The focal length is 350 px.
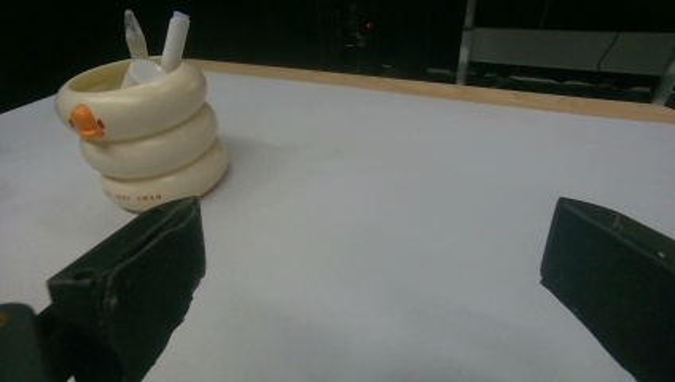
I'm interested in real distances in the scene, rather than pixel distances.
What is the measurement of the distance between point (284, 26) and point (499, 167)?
1.33 meters

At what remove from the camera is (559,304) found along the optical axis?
0.607 ft

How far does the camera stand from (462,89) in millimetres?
475

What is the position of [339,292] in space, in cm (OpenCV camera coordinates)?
(0.2, 6.0, 20.4)

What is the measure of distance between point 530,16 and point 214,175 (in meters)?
1.70

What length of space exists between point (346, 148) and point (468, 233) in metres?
0.15

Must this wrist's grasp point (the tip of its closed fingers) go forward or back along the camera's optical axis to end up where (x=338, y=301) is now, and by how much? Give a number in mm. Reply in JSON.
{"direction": "forward", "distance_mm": 86}

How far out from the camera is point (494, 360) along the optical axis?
6.50 inches

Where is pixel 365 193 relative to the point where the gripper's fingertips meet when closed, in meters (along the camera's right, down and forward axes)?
(0.014, -0.004, 0.165)

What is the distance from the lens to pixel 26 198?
0.31 m

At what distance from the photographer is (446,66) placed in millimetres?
1842

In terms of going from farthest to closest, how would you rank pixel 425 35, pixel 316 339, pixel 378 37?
1. pixel 378 37
2. pixel 425 35
3. pixel 316 339

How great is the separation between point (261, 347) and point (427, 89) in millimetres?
414

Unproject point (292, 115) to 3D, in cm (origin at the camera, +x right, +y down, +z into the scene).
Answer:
(-5.3, -8.8, 40.6)

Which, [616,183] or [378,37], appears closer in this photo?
[616,183]

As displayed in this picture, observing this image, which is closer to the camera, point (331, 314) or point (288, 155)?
point (331, 314)

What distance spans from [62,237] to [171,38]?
6.79 inches

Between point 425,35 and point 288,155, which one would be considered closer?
point 288,155

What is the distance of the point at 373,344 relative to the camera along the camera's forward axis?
0.18 metres

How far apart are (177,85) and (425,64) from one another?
1.86 meters

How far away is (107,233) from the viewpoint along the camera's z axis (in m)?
0.26

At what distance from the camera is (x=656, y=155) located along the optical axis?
286mm

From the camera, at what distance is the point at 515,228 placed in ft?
0.77

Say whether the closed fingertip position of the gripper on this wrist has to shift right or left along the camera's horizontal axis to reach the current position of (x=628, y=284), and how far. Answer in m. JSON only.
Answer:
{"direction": "right", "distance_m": 0.046}

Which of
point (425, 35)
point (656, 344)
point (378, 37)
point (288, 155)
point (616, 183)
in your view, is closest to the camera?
point (656, 344)

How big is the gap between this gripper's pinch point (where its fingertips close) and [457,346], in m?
0.11

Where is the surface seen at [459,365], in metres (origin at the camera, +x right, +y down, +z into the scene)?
(0.059, 0.084, 0.165)
